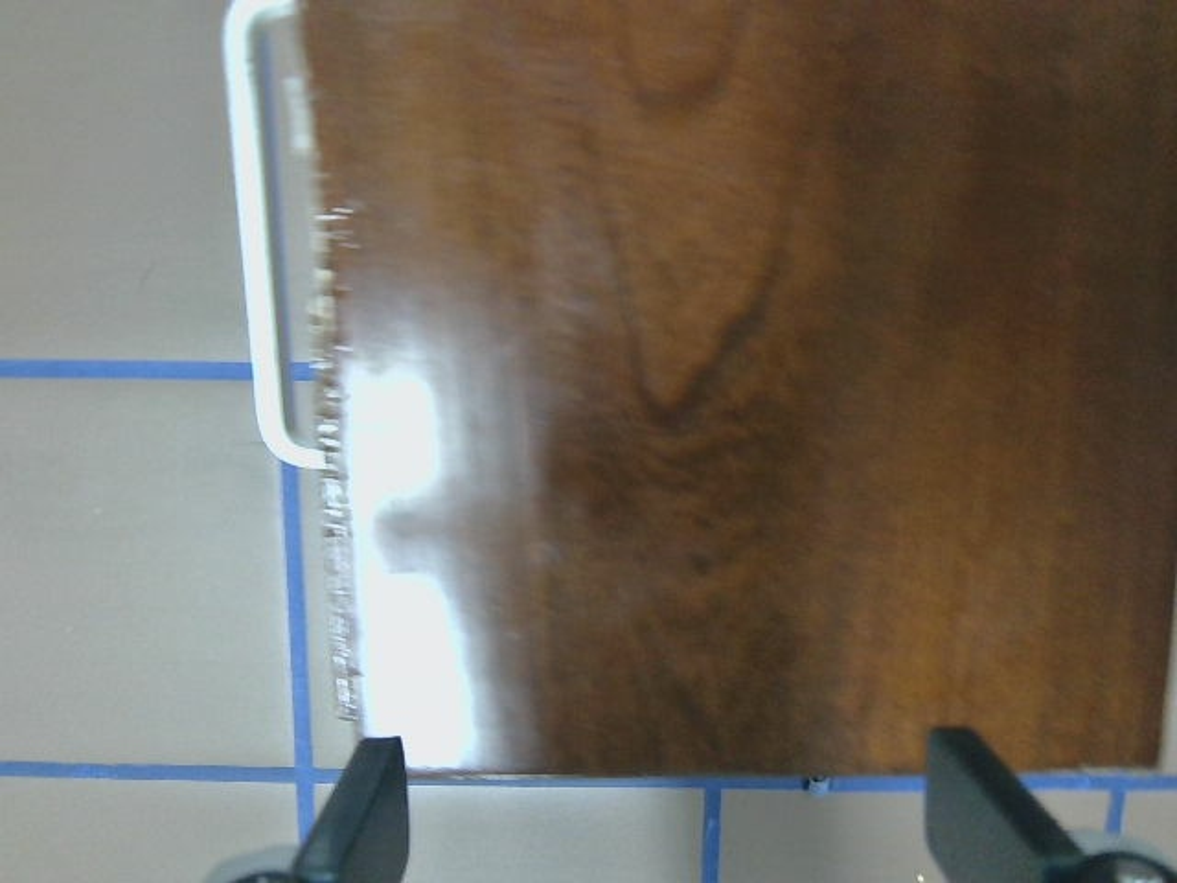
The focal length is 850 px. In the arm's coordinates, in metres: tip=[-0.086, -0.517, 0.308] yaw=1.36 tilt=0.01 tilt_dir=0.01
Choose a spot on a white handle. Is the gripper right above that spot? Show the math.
White handle: at (267, 385)
Going straight down, the gripper lands at: (635, 591)
Error right in the picture ≈ -0.130 m
Error up in the picture ≈ 0.063 m
Picture right, in the arm's axes = (cos(yaw), sin(yaw)) = (cos(1.36), sin(1.36)) = (0.209, 0.978)
Picture up, in the arm's axes = (-sin(yaw), cos(yaw)) = (-0.978, 0.209)
Move = error right · picture right + error up · picture up = -0.130 · (0.209, 0.978) + 0.063 · (-0.978, 0.209) = (-0.089, -0.114) m
Goal = tip + move = (-0.086, -0.517) + (-0.089, -0.114) = (-0.175, -0.631) m
Distance to move = √((-0.089)² + (-0.114)²) = 0.145 m
Lined up (within 0.02 m)? 0.145 ≥ 0.02, so no
